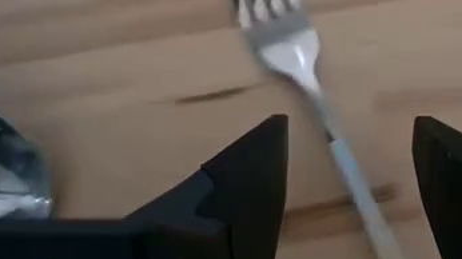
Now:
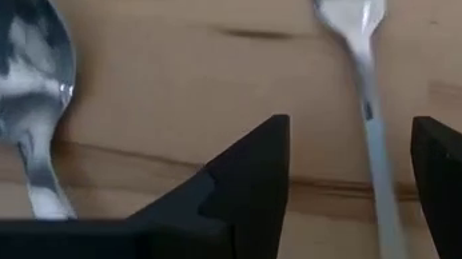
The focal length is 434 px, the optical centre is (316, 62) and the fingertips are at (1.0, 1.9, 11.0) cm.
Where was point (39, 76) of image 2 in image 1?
[11, 197]
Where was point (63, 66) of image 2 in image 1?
[38, 176]
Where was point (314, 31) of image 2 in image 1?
[262, 79]
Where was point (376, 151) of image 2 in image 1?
[348, 166]
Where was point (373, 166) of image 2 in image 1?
[349, 179]
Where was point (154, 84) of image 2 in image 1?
[129, 168]
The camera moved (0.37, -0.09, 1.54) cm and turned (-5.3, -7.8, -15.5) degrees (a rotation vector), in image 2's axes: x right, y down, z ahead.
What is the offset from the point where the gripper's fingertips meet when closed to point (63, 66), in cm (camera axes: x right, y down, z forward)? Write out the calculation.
Match in image 1: (38, 176)
Lens distortion: small
Corrected for the turn = (38, 176) rotated by (5.3, 7.8, 15.5) degrees = (104, 64)
Shift in x = 104 - 63 = 41 px
Pixels from centre = 104 - 316 = -212 px
Depth = (focal length * move right - pixels from centre * move ahead) / shift = (434 * 0.37 - (-212) * 1.54) / 41 = (160.58 - (-326.48)) / 41 = 487.06 / 41 = 11.9 cm
Right of the camera = (x - centre x) * depth / focal length = (63 - 316) * 11.9 / 434 = -6.9 cm
Down from the camera = (y - centre y) * depth / focal length = (66 - 62) * 11.9 / 434 = 0.1 cm
From the fingertips = (right, down, depth) - fingertips = (-6.9, 0.1, 11.9) - (1.0, 1.9, 11.0) = (-7.9, -1.8, 0.9) cm
Is that point where the fingertips would close? no
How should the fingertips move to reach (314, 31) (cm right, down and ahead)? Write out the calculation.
Match in image 1: (262, 79)
Lens distortion: small
Corrected for the turn = (262, 79) rotated by (5.3, 7.8, 15.5) degrees = (323, 32)
Shift in x = 323 - 314 = 9 px, too small to triangulate
Depth by eye ≈ 12.6 cm
Right of the camera = (x - centre x) * depth / focal length = (314 - 316) * 12.6 / 434 = -0.1 cm
Down from the camera = (y - centre y) * depth / focal length = (31 - 62) * 12.6 / 434 = -0.9 cm
From the fingertips = (right, down, depth) - fingertips = (-0.1, -0.9, 12.6) - (1.0, 1.9, 11.0) = (-1.1, -2.8, 1.6) cm
Is that point where the fingertips would close? no
